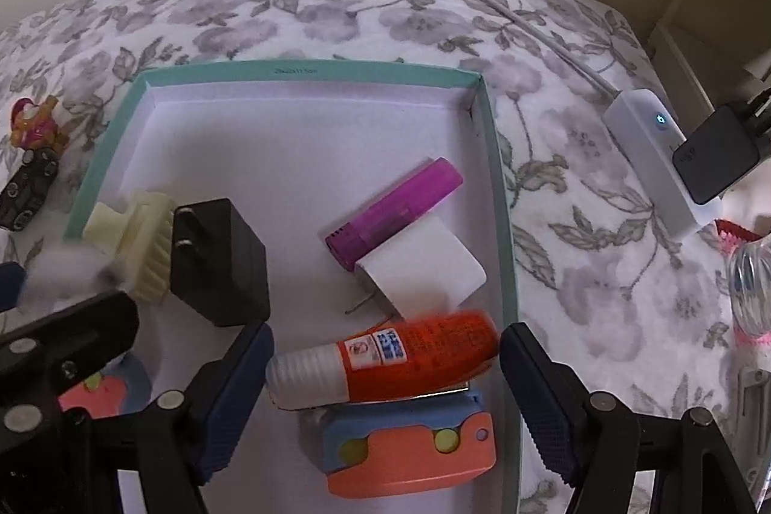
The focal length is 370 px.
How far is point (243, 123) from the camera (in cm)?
21.9
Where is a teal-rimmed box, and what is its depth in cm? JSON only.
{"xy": [504, 222], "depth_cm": 17.2}
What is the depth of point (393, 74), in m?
0.216
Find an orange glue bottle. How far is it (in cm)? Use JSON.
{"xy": [389, 355], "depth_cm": 11.0}
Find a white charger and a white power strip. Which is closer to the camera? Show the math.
White charger: pixel (425, 271), depth ≈ 15.6 cm
White power strip: pixel (661, 161), depth ≈ 20.2 cm
Depths: 15.6 < 20.2
Closer to the camera: white charger
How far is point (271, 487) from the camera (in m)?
0.134
